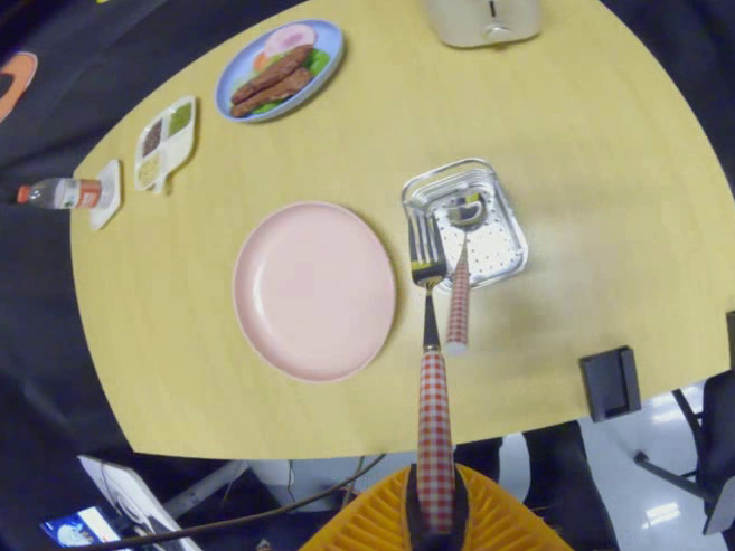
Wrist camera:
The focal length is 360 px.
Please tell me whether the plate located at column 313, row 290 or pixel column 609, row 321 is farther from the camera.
the plate located at column 313, row 290
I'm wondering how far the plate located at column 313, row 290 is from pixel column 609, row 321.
29.9 cm
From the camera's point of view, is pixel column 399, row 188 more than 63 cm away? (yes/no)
no
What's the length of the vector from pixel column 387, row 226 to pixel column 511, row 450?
98.6 cm
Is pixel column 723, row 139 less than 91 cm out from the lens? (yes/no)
yes
